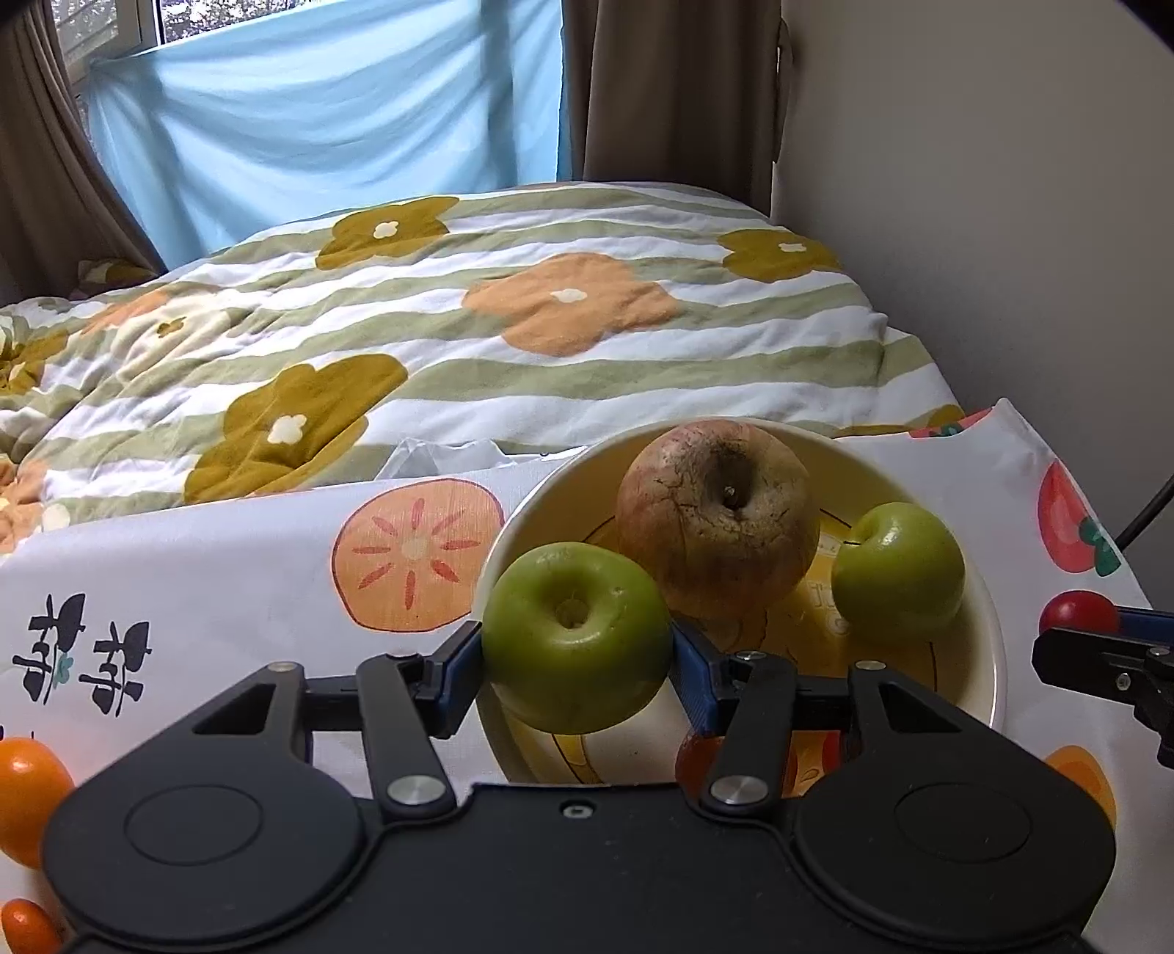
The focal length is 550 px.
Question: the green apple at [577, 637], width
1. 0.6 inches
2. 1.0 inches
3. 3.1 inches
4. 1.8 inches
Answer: 4

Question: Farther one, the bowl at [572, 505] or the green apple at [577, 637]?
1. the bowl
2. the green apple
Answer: 1

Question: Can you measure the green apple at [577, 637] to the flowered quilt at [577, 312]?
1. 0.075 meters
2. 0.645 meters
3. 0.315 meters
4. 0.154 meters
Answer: 2

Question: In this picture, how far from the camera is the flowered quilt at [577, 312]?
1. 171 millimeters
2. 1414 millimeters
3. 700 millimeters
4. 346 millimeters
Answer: 3

